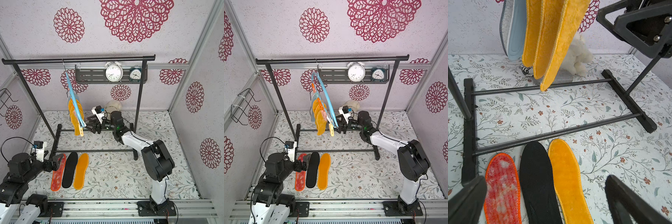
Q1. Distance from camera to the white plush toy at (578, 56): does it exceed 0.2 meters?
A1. yes

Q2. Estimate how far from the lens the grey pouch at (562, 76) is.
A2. Measured from the camera, the grey pouch at (562, 76) is 0.502 meters away.

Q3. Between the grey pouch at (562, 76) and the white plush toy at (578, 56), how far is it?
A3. The grey pouch at (562, 76) lies at a distance from the white plush toy at (578, 56) of about 0.102 meters.

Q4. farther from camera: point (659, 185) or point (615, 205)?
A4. From the camera's viewpoint, the farther of point (659, 185) and point (615, 205) is point (659, 185).

